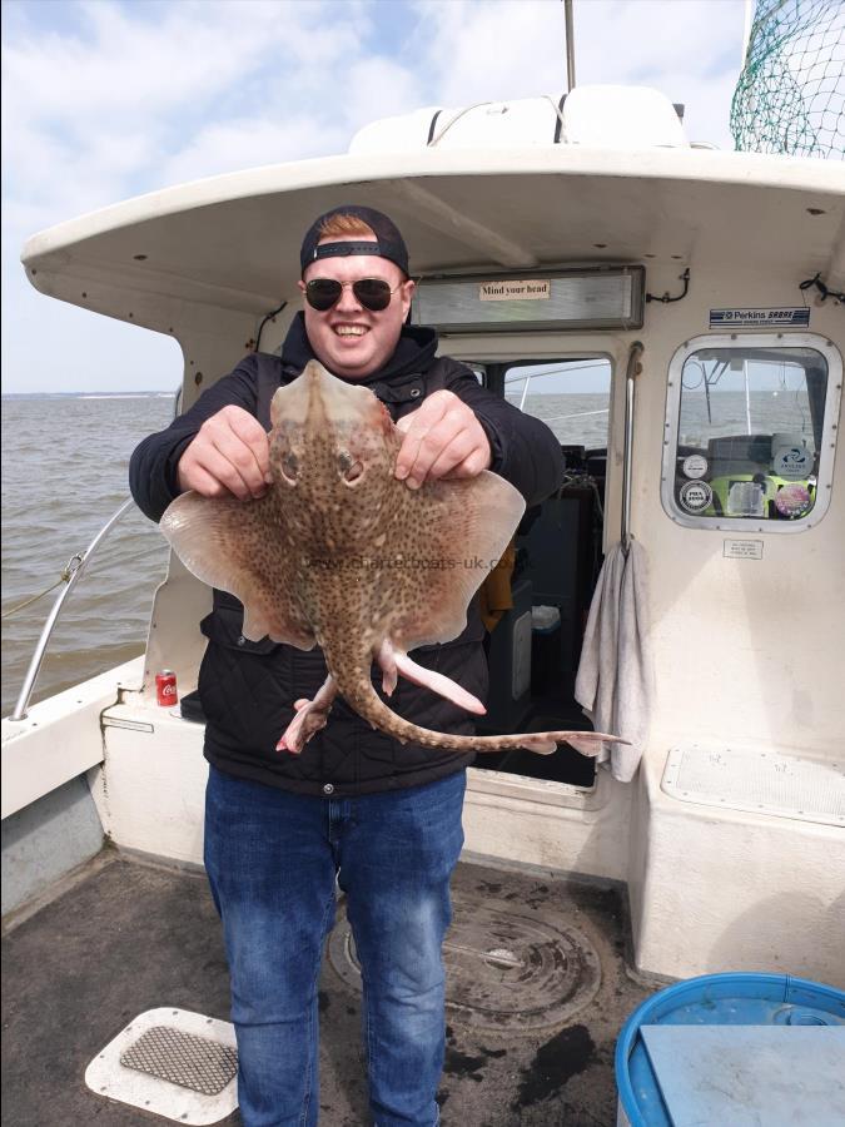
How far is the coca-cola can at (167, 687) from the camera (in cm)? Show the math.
Endpoints: (164, 670), (167, 707)
Physical span ≈ 22.3 cm
Span in pixels = sqrt((167 - 164)^2 + (707 - 670)^2) = 37 px
Focal length ≈ 800 px
Distance = focal length * physical span / span in pixels = 800 * 22.3 / 37 = 482.2 cm
